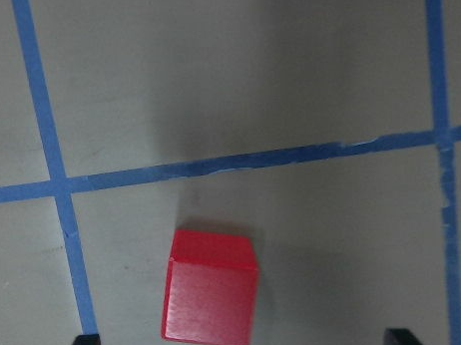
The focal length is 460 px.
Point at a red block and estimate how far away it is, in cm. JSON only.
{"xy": [213, 268], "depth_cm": 24.4}
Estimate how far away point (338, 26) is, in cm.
26.8
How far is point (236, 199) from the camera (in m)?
0.288
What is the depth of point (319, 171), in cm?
28.4
